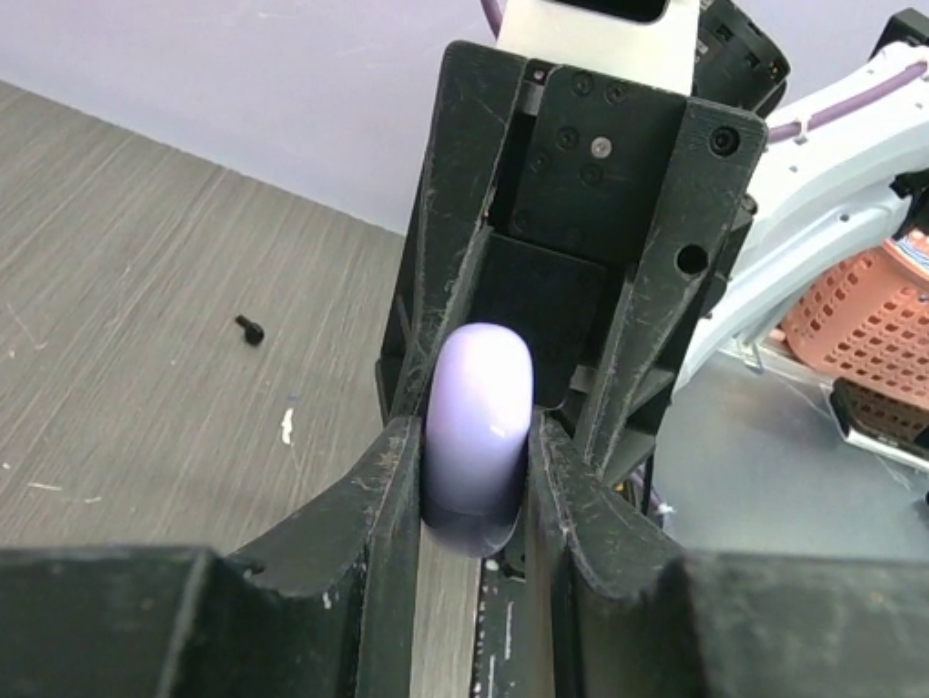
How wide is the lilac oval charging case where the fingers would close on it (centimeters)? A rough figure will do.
2 centimetres

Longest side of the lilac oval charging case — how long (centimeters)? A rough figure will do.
4 centimetres

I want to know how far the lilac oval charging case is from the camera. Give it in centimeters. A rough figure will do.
14 centimetres

